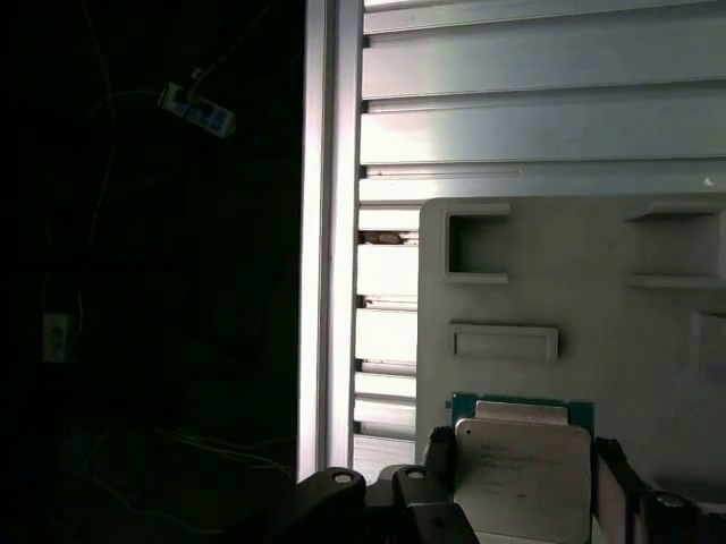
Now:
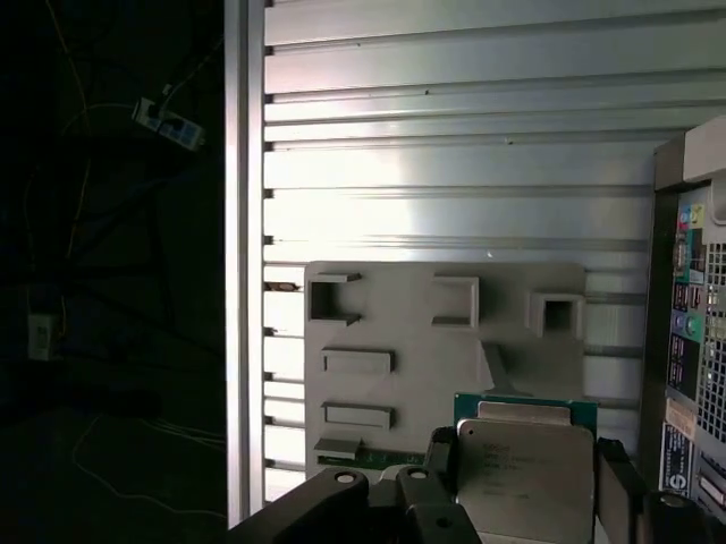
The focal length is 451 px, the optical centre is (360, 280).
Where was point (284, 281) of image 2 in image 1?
[386, 229]
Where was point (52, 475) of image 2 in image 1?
[64, 488]
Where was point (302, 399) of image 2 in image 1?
[411, 397]
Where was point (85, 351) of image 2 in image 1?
[102, 354]
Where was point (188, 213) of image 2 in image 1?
[216, 205]
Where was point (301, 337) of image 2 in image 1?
[408, 309]
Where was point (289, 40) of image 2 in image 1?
out of view
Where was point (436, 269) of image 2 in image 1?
[624, 203]
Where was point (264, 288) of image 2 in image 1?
[358, 239]
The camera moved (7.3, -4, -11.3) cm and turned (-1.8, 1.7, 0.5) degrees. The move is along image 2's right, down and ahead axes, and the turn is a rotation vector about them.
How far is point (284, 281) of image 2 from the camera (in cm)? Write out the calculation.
Same point in image 1: (386, 229)
Lens distortion: small
Corrected for the turn = (386, 229) rotated by (1.8, -1.7, -0.5) degrees = (372, 214)
Disparity in x = 372 - 284 = 88 px
Pixels from centre = 372 - 360 = 12 px
Depth = (focal length * move right - pixels from centre * move ahead) / disparity = (451 * 7.3 - 12 * (-11.3)) / 88 = (3292.3 - (-135.6)) / 88 = 3427.9 / 88 = 39.0 cm
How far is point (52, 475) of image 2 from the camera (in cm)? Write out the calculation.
Same point in image 1: (64, 488)
Lens distortion: small
Corrected for the turn = (64, 488) rotated by (1.8, -1.7, -0.5) degrees = (51, 478)
Disparity in y = 478 - 475 = 3 px, too small to triangulate
Depth by eye: about 146.7 cm
